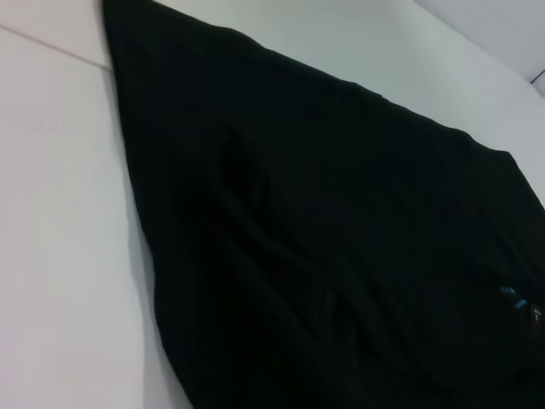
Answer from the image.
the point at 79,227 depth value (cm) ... 22.3
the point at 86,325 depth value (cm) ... 19.6
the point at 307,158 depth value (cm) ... 36.2
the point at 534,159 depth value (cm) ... 72.4
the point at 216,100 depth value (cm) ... 33.7
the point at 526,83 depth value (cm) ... 107.4
